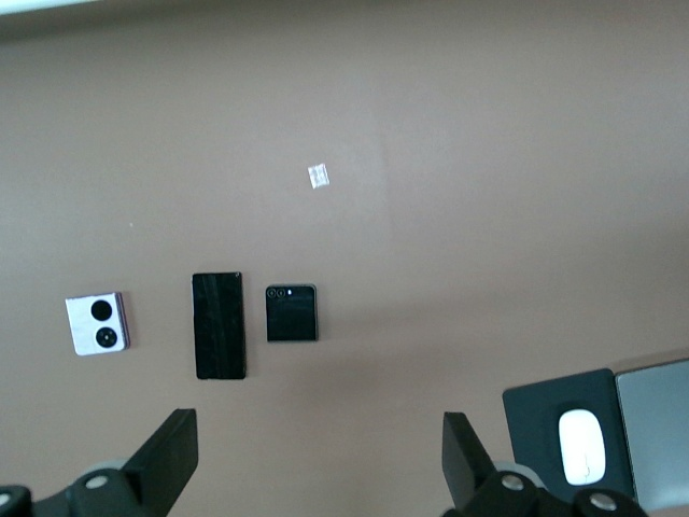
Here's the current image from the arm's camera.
(1) Please give distance of the lilac phone at pixel <98, 324> from the slab at pixel <219, 325>. Tell me briefly.
Solution: Straight line: 17.8 centimeters.
(2) Does the small black phone at pixel <292, 313> fit in 20 centimeters of space side to side? Yes or no?
Solution: yes
(3) What's the lilac phone at pixel <98, 324>'s width? Answer in a sentence.
Solution: I'd say 8.1 centimeters.
(4) Give me the range from the camera to the small black phone at pixel <292, 313>. Tell me briefly.
Solution: 60.2 centimeters.
